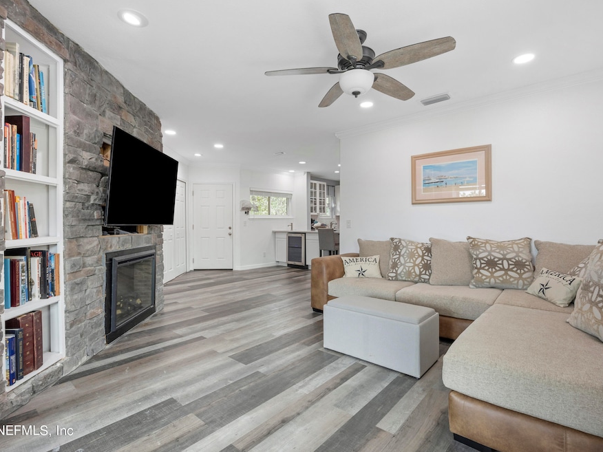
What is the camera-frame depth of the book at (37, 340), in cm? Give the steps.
Edges: (36, 310), (39, 367)
Real size across the line of sight ≈ 36.6 cm
Size in pixels = √((39 − 36)² + (367 − 310)²) = 57 px
Focal length ≈ 310 px
Depth = focal length × real size ÷ size in pixels = 310 × 36.6 ÷ 57 = 199.1 cm
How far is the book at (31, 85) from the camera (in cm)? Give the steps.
Edges: (30, 56), (33, 107)
Real size across the line of sight ≈ 33.5 cm
Size in pixels = √((33 − 30)² + (107 − 56)²) = 51 px
Depth = focal length × real size ÷ size in pixels = 310 × 33.5 ÷ 51 = 203.6 cm
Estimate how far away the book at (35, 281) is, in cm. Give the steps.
Edges: (35, 256), (35, 300)
Real size across the line of sight ≈ 28.0 cm
Size in pixels = 300 − 256 = 44 px
Depth = focal length × real size ÷ size in pixels = 310 × 28.0 ÷ 44 = 197.3 cm
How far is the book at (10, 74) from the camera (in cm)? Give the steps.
Edges: (11, 42), (11, 97)
Real size across the line of sight ≈ 32.7 cm
Size in pixels = 97 − 42 = 55 px
Depth = focal length × real size ÷ size in pixels = 310 × 32.7 ÷ 55 = 184.3 cm
